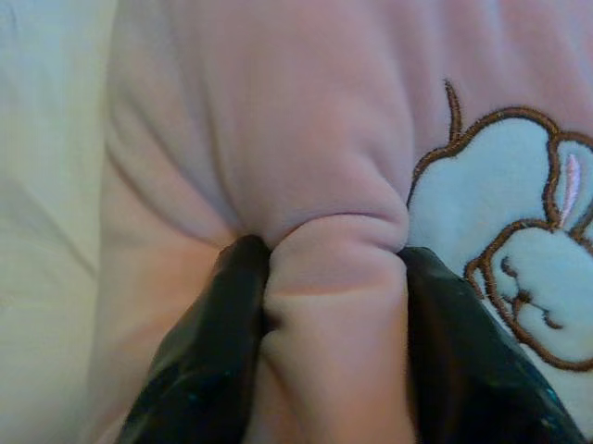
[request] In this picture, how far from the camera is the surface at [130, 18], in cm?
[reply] ~10.0 centimetres
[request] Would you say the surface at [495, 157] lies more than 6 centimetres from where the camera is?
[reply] Yes
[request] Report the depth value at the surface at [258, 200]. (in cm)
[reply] ~9.0 centimetres
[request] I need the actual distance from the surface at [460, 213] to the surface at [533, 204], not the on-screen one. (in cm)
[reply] ~1.8 centimetres
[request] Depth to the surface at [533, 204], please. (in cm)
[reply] ~9.5 centimetres
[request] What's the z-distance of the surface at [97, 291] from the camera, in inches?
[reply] ~4.2 inches
